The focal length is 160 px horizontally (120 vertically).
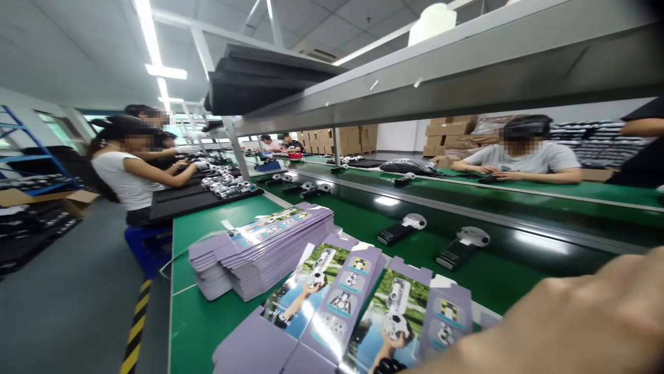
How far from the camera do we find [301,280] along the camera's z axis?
12.36 inches

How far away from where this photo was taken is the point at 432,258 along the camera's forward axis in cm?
37.9

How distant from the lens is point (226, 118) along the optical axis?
0.917 m

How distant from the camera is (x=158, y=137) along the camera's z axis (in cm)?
100.7

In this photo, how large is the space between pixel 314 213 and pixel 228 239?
0.213m

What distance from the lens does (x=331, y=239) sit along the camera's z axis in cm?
41.9

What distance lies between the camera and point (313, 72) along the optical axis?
42.4 cm

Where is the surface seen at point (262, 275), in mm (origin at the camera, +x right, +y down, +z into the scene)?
(-145, 235, 315)

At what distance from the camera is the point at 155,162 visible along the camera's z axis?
1.864 m

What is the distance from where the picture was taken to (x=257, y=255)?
0.312 meters

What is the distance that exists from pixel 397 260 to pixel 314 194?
54.6cm

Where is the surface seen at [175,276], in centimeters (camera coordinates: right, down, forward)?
(-37.5, 28.5, 37.3)

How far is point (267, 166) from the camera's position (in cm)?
146.6

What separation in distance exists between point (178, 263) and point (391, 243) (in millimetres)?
552

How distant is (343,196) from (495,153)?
52.03 inches

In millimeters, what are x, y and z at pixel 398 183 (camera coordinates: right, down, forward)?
(372, -7, 979)
